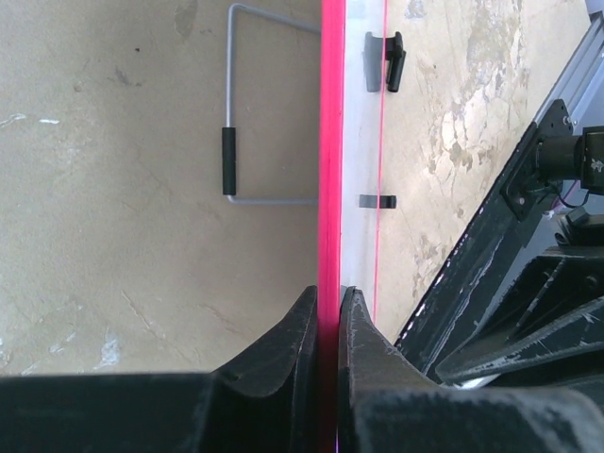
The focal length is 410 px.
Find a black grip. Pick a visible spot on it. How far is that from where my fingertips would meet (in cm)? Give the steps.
Where the fingertips would meet: at (332, 296), depth ≈ 14.8 cm
Black grip: at (229, 132), depth ≈ 32.0 cm
Ahead = object depth - fingertip depth = 32.0 - 14.8 = 17.2 cm
Right of the fingertips ≈ -9.1 cm
Down from the fingertips ≈ -10.1 cm
Straight-line distance = √(ahead² + right² + down²) = √(17.2² + (-9.1)² + (-10.1)²) = 21.9 cm
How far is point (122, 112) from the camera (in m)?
0.28
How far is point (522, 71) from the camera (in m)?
0.57
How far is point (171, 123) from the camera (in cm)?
29.5
